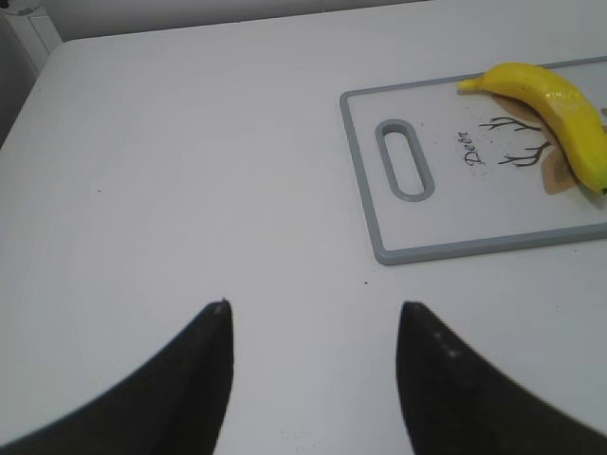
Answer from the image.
Query: Hey, which is nearer the camera, the spot at x=84, y=231 or the spot at x=400, y=49? Answer in a sentence.
Result: Of the spot at x=84, y=231 and the spot at x=400, y=49, nearest the camera position is the spot at x=84, y=231.
Query: Tell me which of the spot at x=141, y=359 and the spot at x=214, y=358 is more distant from the lens. Answer in a sentence.
Result: Seen from the camera, of the spot at x=141, y=359 and the spot at x=214, y=358 the further one is the spot at x=141, y=359.
Query: What is the depth value of the spot at x=214, y=206? Answer in a sentence.
Result: Relative to the camera, the spot at x=214, y=206 sits at a depth of 44.7 cm.
Query: Distance of the spot at x=214, y=358 relative to the spot at x=207, y=218? Answer in a sentence.
Result: The straight-line distance between the spot at x=207, y=218 and the spot at x=214, y=358 is 34.7 cm.
Query: So how far away from us is the spot at x=207, y=218 in this picture? Answer in a sentence.
Result: Relative to the camera, the spot at x=207, y=218 sits at a depth of 43.8 cm.
